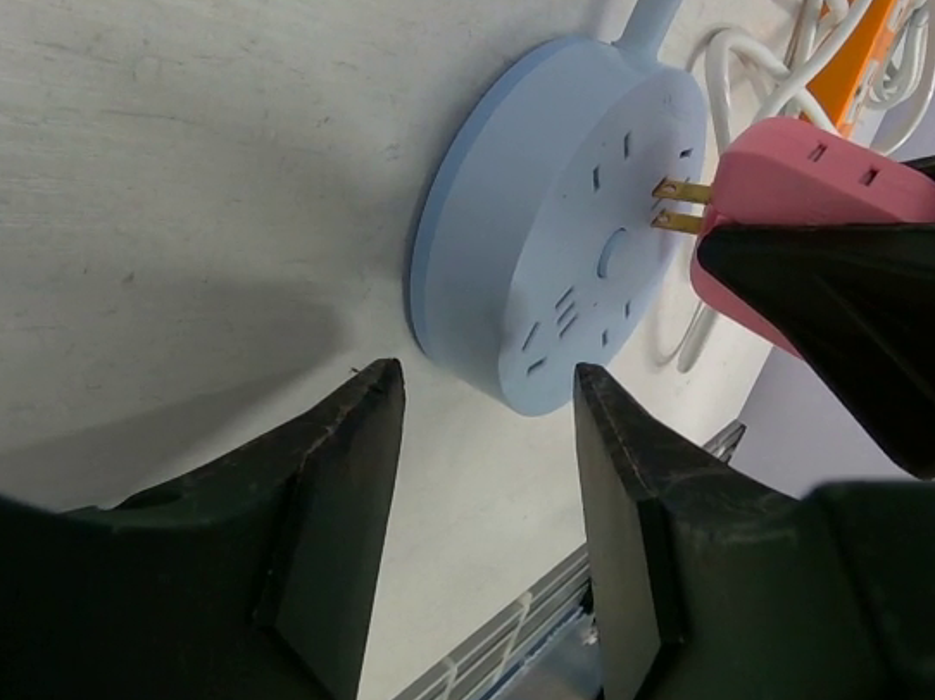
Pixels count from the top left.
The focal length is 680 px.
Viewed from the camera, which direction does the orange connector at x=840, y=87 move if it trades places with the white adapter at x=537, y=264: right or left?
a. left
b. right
a
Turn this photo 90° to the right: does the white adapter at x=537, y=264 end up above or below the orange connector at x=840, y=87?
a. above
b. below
a
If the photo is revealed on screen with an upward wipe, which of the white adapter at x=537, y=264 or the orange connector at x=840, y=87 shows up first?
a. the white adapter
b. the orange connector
a
